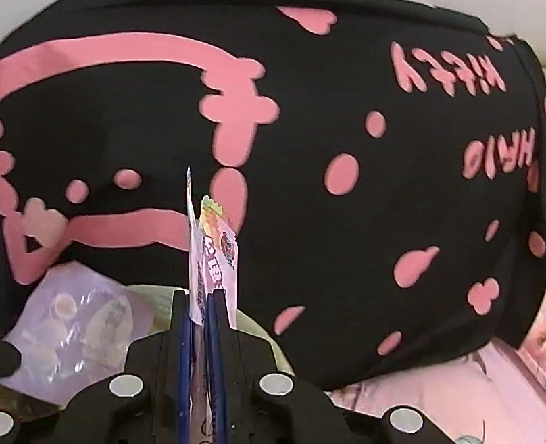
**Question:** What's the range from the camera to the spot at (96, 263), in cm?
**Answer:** It's about 35.5 centimeters away.

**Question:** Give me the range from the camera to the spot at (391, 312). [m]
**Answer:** It's about 0.593 meters away.

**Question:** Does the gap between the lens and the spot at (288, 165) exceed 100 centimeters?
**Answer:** no

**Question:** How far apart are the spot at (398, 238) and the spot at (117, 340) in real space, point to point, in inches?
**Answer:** Estimated: 16.1 inches.

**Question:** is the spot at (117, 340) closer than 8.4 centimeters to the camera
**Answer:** no

